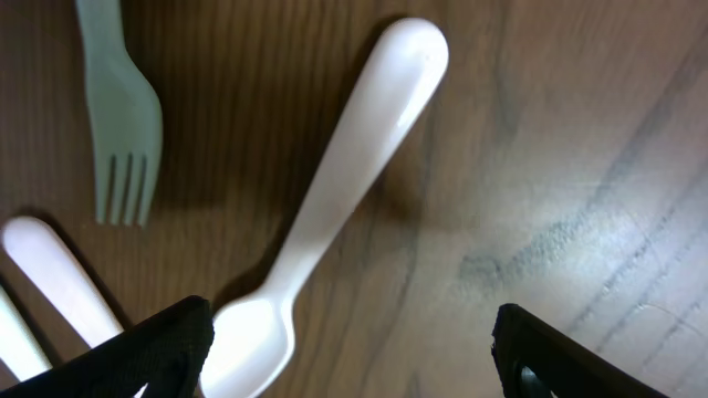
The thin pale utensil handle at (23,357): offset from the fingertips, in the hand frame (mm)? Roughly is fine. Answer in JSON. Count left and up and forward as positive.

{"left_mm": 142, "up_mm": -56, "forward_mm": 39}

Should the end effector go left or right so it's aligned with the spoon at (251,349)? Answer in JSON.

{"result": "left"}

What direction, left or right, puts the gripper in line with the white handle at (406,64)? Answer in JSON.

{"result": "right"}

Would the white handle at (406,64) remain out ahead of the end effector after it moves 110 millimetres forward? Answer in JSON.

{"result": false}

